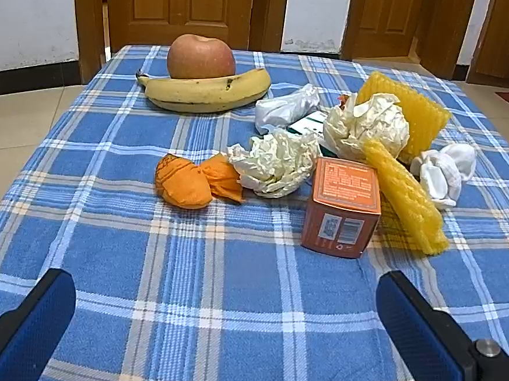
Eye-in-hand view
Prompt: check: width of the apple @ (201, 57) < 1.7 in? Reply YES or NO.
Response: NO

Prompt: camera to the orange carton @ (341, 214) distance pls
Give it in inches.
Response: Roughly 8.3 in.

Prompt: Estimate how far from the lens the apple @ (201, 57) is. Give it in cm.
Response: 36.2 cm from the camera.

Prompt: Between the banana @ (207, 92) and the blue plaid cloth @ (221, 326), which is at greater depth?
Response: Looks like the banana.

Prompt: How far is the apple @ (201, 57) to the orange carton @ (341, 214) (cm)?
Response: Roughly 23.1 cm.

